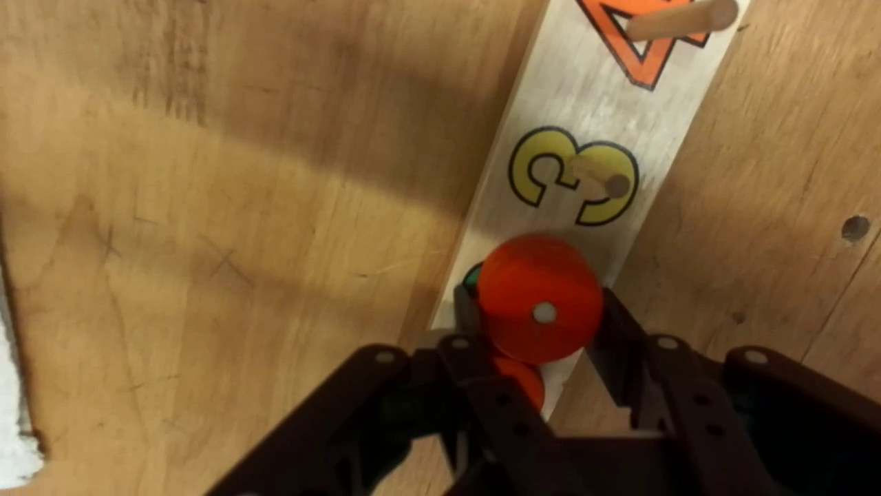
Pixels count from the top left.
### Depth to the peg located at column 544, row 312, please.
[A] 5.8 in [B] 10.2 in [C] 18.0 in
[A]

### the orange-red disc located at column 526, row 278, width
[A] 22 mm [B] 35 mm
[B]

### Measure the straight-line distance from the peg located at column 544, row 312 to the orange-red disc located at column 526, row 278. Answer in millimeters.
12 mm

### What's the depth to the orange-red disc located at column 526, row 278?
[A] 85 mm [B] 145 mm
[B]

